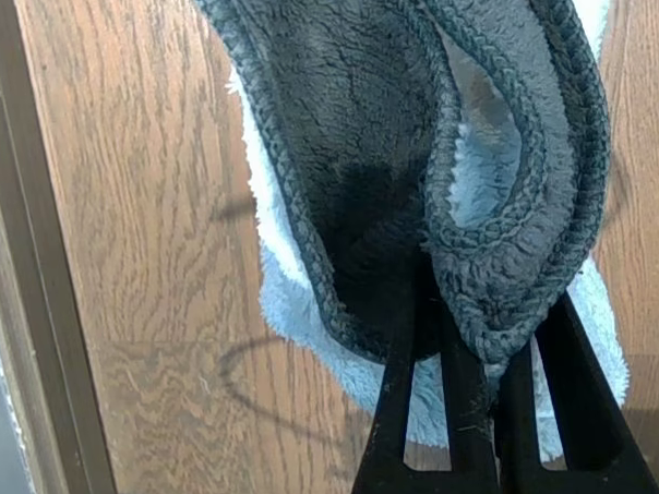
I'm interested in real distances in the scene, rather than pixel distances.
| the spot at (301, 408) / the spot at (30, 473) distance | 7.6 in. |
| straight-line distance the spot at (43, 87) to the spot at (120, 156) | 2.4 in. |
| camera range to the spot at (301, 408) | 21.8 in. |
